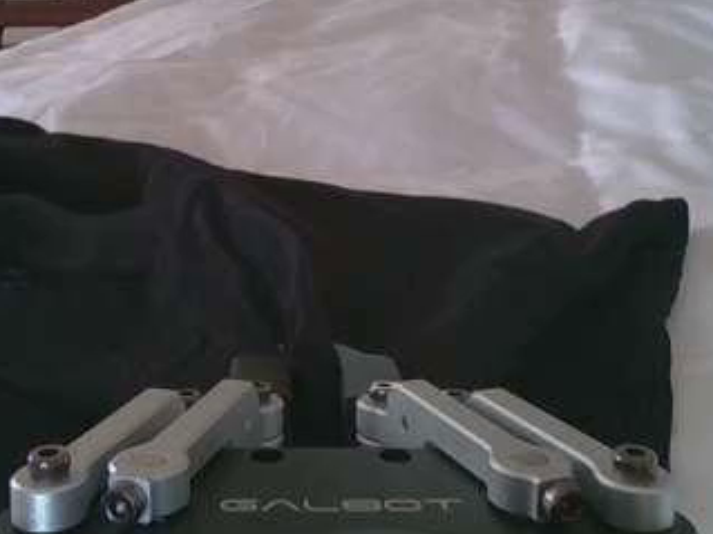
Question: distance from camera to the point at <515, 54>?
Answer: 79.3 centimetres

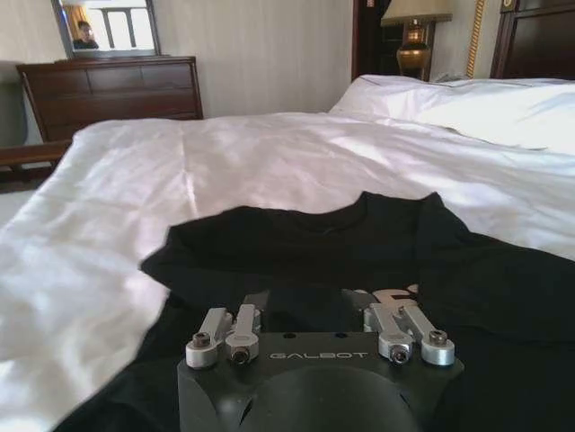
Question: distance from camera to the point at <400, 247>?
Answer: 42.3 centimetres

